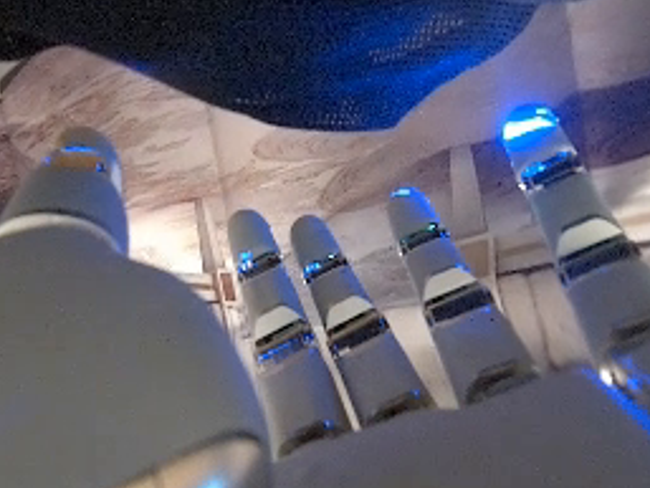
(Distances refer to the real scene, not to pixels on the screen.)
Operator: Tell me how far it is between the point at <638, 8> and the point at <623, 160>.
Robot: 61 mm
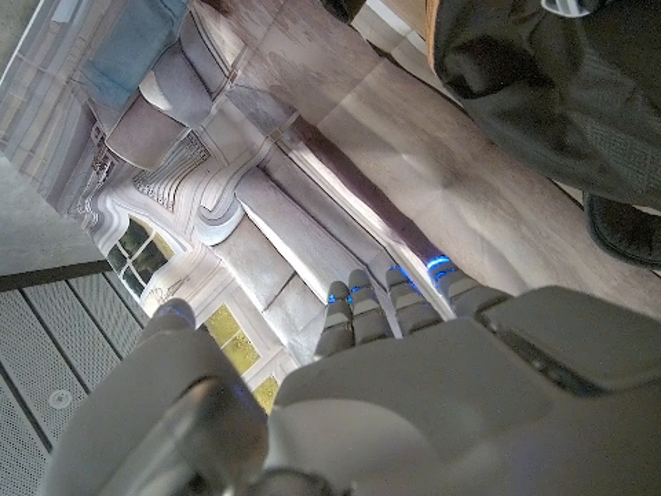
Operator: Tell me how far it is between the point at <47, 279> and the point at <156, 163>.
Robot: 1195 mm
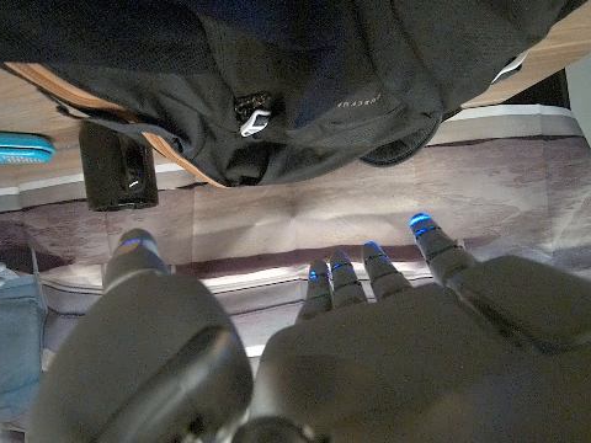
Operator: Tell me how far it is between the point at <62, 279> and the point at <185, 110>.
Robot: 622 mm
